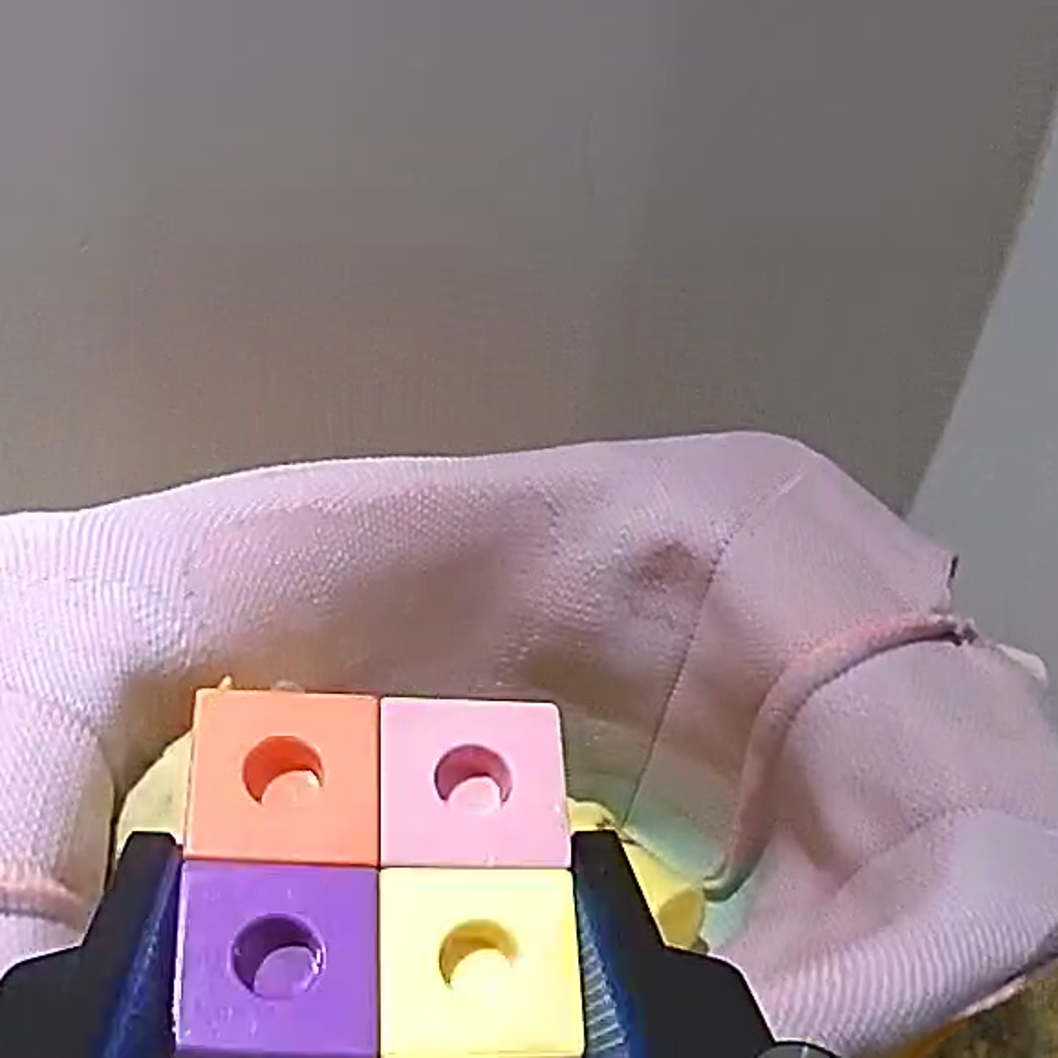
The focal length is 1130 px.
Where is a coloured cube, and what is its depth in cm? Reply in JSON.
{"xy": [467, 771], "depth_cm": 11.0}
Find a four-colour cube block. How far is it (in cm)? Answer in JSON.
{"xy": [273, 943], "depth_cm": 9.8}
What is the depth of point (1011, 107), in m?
0.402
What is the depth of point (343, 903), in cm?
9.8
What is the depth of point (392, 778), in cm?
10.6
